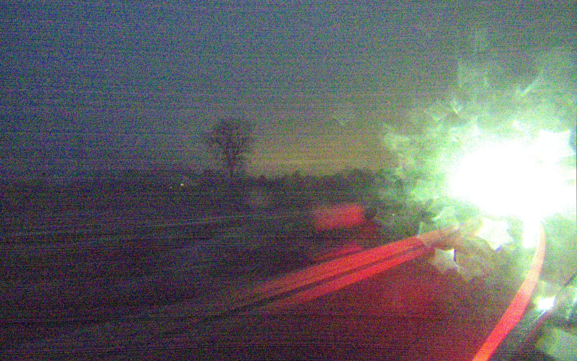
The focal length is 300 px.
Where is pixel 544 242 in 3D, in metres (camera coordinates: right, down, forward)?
(6.42, 1.55, 7.37)

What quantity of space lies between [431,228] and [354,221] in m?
2.29

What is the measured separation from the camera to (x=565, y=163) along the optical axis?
1852 inches

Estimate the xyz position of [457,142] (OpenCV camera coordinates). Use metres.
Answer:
(32.42, -6.31, 55.99)

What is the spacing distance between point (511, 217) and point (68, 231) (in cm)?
1427

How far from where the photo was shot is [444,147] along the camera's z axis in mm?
58640

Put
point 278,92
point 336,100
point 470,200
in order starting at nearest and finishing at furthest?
point 278,92, point 336,100, point 470,200

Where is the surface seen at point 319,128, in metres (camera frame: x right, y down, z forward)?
(0.31, -0.42, 2.64)

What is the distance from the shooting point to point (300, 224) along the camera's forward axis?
370 inches

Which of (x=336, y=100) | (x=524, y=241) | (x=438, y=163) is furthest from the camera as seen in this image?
(x=438, y=163)

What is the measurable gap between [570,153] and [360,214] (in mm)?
45020

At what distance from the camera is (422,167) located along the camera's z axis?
65.8m

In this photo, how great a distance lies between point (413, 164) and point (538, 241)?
66.0 m

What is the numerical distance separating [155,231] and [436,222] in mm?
8828

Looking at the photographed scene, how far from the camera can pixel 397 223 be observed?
29.5 ft

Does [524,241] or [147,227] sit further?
[147,227]

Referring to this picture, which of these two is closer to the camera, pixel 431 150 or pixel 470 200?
pixel 470 200

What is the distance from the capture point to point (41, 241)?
253 inches

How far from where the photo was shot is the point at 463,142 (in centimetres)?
6042

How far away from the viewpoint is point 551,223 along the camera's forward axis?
10586 mm

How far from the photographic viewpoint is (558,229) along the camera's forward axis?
9285 mm

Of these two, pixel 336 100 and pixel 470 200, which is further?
pixel 470 200

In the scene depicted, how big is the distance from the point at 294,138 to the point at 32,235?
8.30 metres
